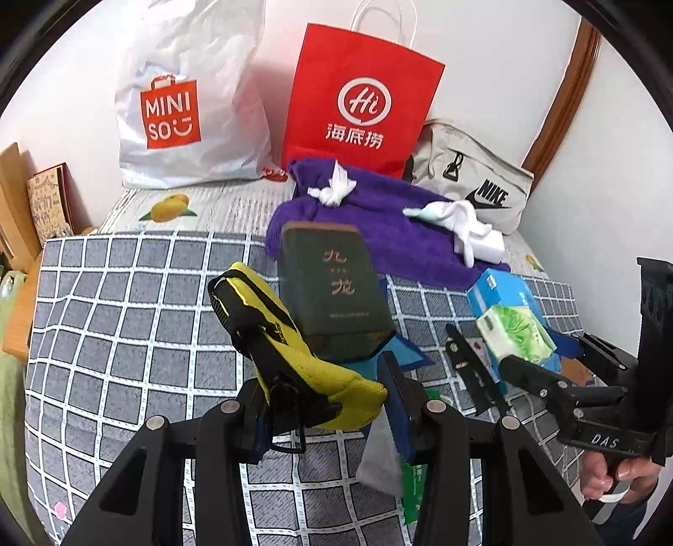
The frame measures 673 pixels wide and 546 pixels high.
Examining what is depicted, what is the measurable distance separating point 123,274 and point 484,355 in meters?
0.428

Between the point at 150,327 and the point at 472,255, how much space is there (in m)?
0.411

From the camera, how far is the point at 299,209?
0.961 feet

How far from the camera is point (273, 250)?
266mm

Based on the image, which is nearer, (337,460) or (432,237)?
(337,460)

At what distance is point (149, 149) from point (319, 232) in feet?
0.917

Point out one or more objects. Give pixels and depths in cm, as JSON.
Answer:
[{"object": "blue tissue box", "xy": [505, 290], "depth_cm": 27.4}, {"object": "yellow pouch", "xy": [290, 357], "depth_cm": 9.4}, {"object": "dark green tin", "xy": [332, 286], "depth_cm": 20.1}]

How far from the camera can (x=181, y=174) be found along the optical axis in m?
0.304

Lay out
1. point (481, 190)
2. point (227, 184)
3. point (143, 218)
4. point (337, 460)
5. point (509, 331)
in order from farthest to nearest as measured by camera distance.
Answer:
point (481, 190) → point (227, 184) → point (143, 218) → point (337, 460) → point (509, 331)

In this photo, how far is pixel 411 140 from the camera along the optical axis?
15.17 inches

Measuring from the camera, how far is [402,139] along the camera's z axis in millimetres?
383

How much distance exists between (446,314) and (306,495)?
0.838ft

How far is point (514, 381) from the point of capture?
0.431 ft

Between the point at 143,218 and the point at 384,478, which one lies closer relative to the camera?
the point at 384,478

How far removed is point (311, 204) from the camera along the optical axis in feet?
1.111

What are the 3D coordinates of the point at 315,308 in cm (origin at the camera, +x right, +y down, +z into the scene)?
(-1.2, 1.2, 18.6)

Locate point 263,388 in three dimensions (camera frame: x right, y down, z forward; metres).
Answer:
(-0.025, 0.035, 0.088)

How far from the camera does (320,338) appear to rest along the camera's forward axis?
0.590 ft
